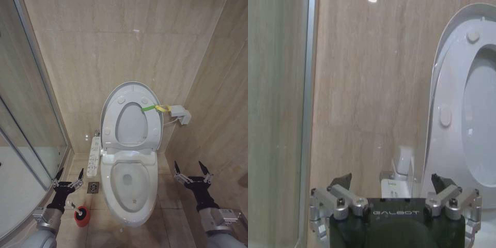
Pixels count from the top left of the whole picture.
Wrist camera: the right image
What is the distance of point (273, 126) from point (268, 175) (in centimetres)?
11.0

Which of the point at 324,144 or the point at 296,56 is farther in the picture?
the point at 324,144

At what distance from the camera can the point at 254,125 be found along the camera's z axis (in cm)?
41.5

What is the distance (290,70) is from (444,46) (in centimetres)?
49.3

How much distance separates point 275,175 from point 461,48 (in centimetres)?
63.7

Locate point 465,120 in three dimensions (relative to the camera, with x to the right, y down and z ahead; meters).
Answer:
(0.279, -0.007, 0.475)

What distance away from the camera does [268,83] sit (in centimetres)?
45.6

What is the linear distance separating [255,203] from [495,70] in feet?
2.463

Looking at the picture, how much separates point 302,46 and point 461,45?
0.554 m

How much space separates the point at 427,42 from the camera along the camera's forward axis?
0.715m

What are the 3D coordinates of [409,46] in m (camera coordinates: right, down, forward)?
(0.163, -0.252, 0.719)

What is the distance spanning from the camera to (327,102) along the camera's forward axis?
2.459 feet

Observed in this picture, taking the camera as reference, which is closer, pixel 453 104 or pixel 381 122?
pixel 453 104

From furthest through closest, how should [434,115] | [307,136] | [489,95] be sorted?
[307,136] > [489,95] > [434,115]

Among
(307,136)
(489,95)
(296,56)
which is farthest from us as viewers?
(307,136)

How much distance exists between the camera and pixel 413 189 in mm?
495

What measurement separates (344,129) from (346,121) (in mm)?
28

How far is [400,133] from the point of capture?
0.768 metres

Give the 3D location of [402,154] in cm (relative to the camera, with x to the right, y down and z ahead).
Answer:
(12.0, 9.0, 64.6)

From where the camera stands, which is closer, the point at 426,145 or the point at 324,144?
the point at 426,145

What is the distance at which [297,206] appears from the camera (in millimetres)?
708

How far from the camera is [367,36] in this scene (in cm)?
72.0

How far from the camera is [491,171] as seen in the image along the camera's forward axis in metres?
0.482
